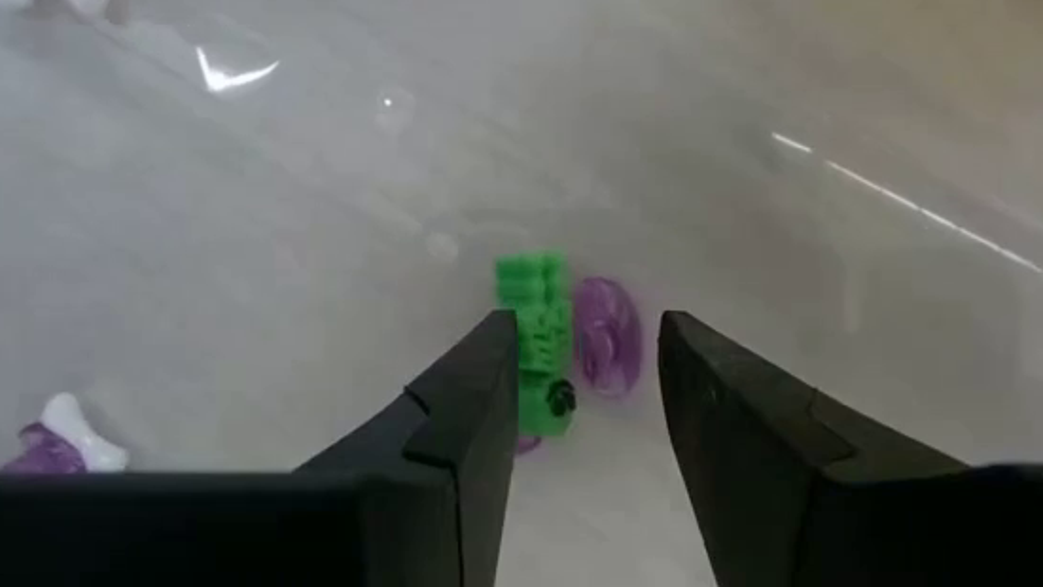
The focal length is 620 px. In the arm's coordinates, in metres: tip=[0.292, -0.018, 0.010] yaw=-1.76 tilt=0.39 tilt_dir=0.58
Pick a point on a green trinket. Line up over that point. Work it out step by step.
Green trinket: at (534, 332)
Where the gripper would land: (613, 334)
Error right in the picture ≈ -0.013 m
Error up in the picture ≈ 0.002 m
Picture right, in the arm's axes = (cos(yaw), sin(yaw)) = (cos(-1.76), sin(-1.76)) = (-0.188, -0.982)
Picture up, in the arm's axes = (-sin(yaw), cos(yaw)) = (0.982, -0.188)
Move = error right × picture right + error up × picture up = -0.013 × (-0.188, -0.982) + 0.002 × (0.982, -0.188) = (0.004, 0.012) m
Target = tip + move = (0.292, -0.018) + (0.004, 0.012) = (0.296, -0.006) m
Length of the move = √(0.004² + 0.012²) = 0.013 m
Lined up before moving (within 0.02 m)? 0.013 < 0.02, so yes
